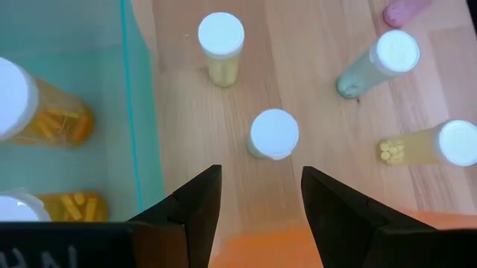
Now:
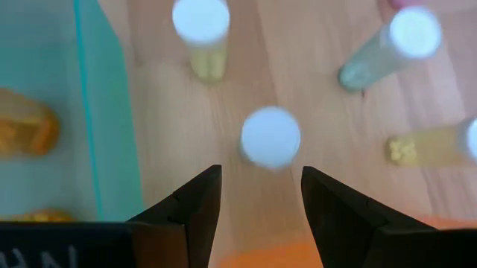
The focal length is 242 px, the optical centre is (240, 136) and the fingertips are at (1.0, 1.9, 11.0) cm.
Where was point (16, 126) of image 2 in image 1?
[60, 119]
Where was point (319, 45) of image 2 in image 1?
[320, 56]
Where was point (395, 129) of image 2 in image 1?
[385, 132]
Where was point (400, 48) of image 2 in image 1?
[386, 64]
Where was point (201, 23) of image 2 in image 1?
[221, 39]
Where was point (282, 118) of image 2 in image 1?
[285, 119]
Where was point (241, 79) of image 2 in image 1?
[251, 84]
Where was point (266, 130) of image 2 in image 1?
[271, 128]
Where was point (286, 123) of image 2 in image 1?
[289, 123]
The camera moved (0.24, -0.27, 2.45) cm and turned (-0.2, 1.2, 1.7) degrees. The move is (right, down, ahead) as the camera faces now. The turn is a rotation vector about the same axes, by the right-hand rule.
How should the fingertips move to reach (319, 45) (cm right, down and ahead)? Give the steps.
In image 1: (320, 56)
Lens distortion: small
With the camera's turn undone = (320, 56) rotated by (0.2, -1.2, -1.7) degrees = (312, 53)
Parallax in y = 53 - 45 = 8 px, too small to triangulate
Estimated depth ≈ 17.7 cm
Right of the camera = (x - centre x) * depth / focal length = (319 - 240) * 17.7 / 242 = 5.8 cm
Down from the camera = (y - centre y) * depth / focal length = (45 - 136) * 17.7 / 242 = -6.7 cm
Offset = (right, down, depth) - fingertips = (5.8, -6.7, 17.7) - (1.0, 1.9, 11.0) = (4.8, -8.6, 6.7) cm
Between the fingers? no
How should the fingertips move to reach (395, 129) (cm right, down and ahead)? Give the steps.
In image 1: (385, 132)
Lens distortion: small
With the camera's turn undone = (385, 132) rotated by (0.2, -1.2, -1.7) degrees = (378, 127)
Parallax in x = 378 - 395 = -17 px
Pixels from centre = 378 - 240 = 138 px
Depth = (focal length * move right - pixels from centre * move ahead) / parallax = (242 * 0.24 - 138 * 2.45) / (-17) = (58.08 - 338.1) / (-17) = -280.02 / (-17) = 16.5 cm
Right of the camera ≈ 10.7 cm
Down from the camera ≈ -0.4 cm
Offset = (right, down, depth) - fingertips = (10.7, -0.4, 16.5) - (1.0, 1.9, 11.0) = (9.7, -2.3, 5.5) cm
Between the fingers? no
